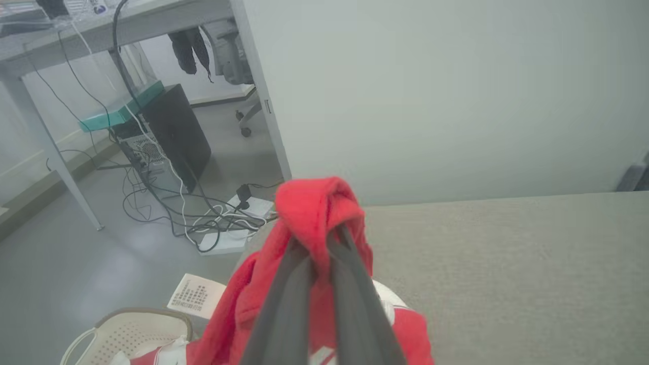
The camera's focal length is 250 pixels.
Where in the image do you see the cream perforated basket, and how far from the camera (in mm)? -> (136, 330), 642 mm
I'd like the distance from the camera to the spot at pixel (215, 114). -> 2474 mm
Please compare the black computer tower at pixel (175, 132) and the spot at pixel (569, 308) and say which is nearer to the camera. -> the spot at pixel (569, 308)
